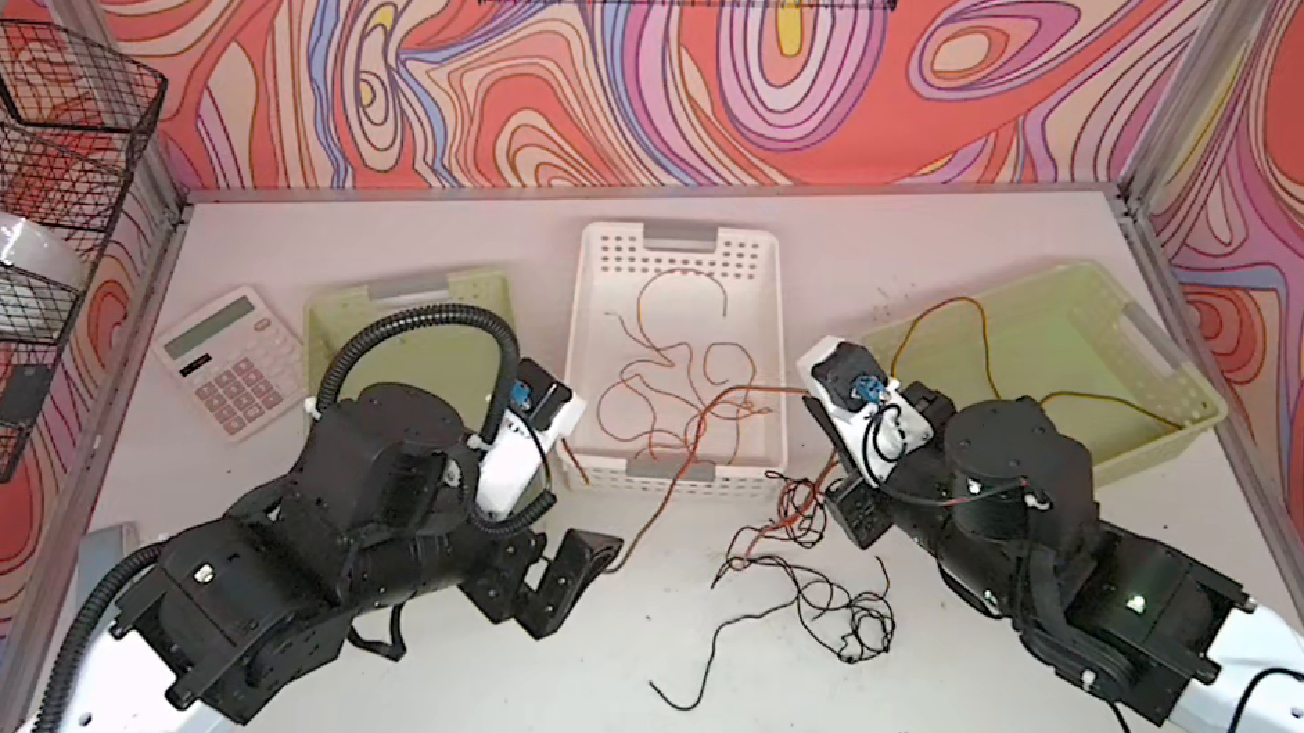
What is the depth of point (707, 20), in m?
1.118
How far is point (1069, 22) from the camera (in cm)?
113.1
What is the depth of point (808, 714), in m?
0.852
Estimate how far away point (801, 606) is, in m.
0.879
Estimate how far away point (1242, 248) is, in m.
1.099
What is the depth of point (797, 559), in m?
0.908
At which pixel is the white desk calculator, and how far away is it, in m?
(236, 355), 1.051 m
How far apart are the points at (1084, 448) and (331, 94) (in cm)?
91.6
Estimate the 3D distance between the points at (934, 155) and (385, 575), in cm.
94.8
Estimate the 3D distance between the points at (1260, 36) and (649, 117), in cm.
65.7
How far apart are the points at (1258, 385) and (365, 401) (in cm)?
98.0
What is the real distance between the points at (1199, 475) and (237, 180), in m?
1.118
